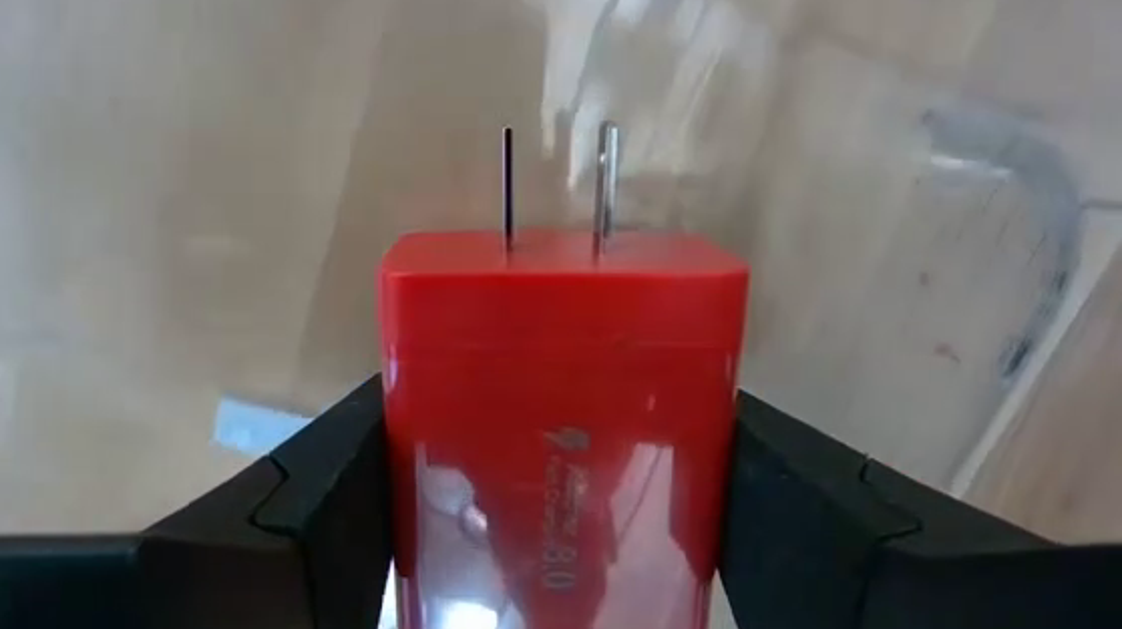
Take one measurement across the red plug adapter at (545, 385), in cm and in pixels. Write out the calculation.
Real size: about 4.4 cm
Opposite edges: (385, 385), (734, 385)
Size in pixels = 734 - 385 = 349 px
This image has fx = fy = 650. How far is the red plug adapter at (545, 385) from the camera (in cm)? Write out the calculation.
Distance from the camera = focal length * real size / size in pixels = 650 * 4.4 / 349 = 8.2 cm
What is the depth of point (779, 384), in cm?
11.6
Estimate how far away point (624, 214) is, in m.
0.105
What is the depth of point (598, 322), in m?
0.078
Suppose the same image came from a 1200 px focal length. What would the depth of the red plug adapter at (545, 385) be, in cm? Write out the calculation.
Distance from the camera = focal length * real size / size in pixels = 1200 * 4.4 / 349 = 15.1 cm
